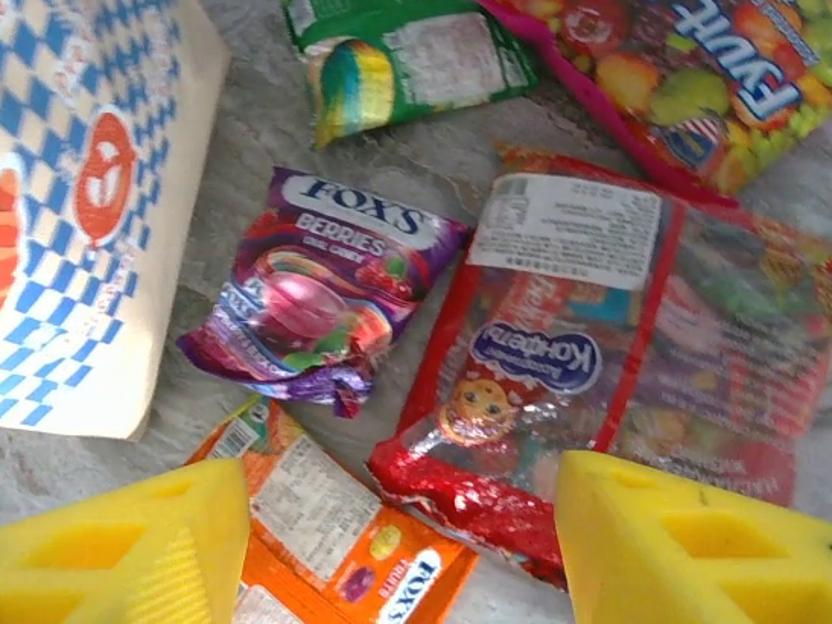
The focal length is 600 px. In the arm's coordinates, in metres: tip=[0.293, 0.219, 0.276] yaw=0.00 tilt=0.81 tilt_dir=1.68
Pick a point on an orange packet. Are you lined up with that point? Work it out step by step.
Orange packet: at (333, 533)
Going straight down, the gripper lands at: (452, 482)
Error right in the image: about -0.061 m
Error up in the image: about -0.023 m
Image right, in the arm's axes = (cos(yaw), sin(yaw)) = (cos(0.00), sin(0.00)) = (1.000, 0.000)
Image up, in the arm's axes = (-sin(yaw), cos(yaw)) = (0.000, 1.000)
Move = error right * image right + error up * image up = -0.061 * (1.000, 0.000) + (-0.023) * (0.000, 1.000) = (-0.061, -0.023) m
Goal = tip + move = (0.293, 0.219) + (-0.061, -0.023) = (0.232, 0.196) m
Distance to move = sqrt((-0.061)^2 + (-0.023)^2) = 0.065 m
Lined up (within 0.02 m)? 0.065 >= 0.02, so no
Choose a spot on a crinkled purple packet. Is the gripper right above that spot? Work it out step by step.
Crinkled purple packet: at (318, 289)
Going straight down, the gripper lands at: (452, 482)
Error right in the image: about -0.068 m
Error up in the image: about 0.101 m
Image right, in the arm's axes = (cos(yaw), sin(yaw)) = (cos(0.00), sin(0.00)) = (1.000, 0.000)
Image up, in the arm's axes = (-sin(yaw), cos(yaw)) = (0.000, 1.000)
Move = error right * image right + error up * image up = -0.068 * (1.000, 0.000) + 0.101 * (0.000, 1.000) = (-0.068, 0.101) m
Goal = tip + move = (0.293, 0.219) + (-0.068, 0.101) = (0.225, 0.320) m
Distance to move = sqrt((-0.068)^2 + 0.101^2) = 0.122 m
Lined up (within 0.02 m)? 0.122 >= 0.02, so no
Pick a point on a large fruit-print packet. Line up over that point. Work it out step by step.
Large fruit-print packet: at (682, 8)
Going straight down, the gripper lands at: (452, 482)
Error right in the image: about 0.151 m
Error up in the image: about 0.262 m
Image right, in the arm's axes = (cos(yaw), sin(yaw)) = (cos(0.00), sin(0.00)) = (1.000, 0.000)
Image up, in the arm's axes = (-sin(yaw), cos(yaw)) = (0.000, 1.000)
Move = error right * image right + error up * image up = 0.151 * (1.000, 0.000) + 0.262 * (0.000, 1.000) = (0.151, 0.262) m
Goal = tip + move = (0.293, 0.219) + (0.151, 0.262) = (0.444, 0.481) m
Distance to move = sqrt(0.151^2 + 0.262^2) = 0.302 m
Lined up to begin with (within 0.02 m)? 0.302 >= 0.02, so no
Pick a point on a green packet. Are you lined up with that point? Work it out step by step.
Green packet: at (400, 37)
Going straight down, the gripper lands at: (452, 482)
Error right in the image: about -0.020 m
Error up in the image: about 0.273 m
Image right, in the arm's axes = (cos(yaw), sin(yaw)) = (cos(0.00), sin(0.00)) = (1.000, 0.000)
Image up, in the arm's axes = (-sin(yaw), cos(yaw)) = (0.000, 1.000)
Move = error right * image right + error up * image up = -0.020 * (1.000, 0.000) + 0.273 * (0.000, 1.000) = (-0.020, 0.273) m
Goal = tip + move = (0.293, 0.219) + (-0.020, 0.273) = (0.273, 0.492) m
Distance to move = sqrt((-0.020)^2 + 0.273^2) = 0.274 m
Lined up (within 0.02 m)? 0.274 >= 0.02, so no
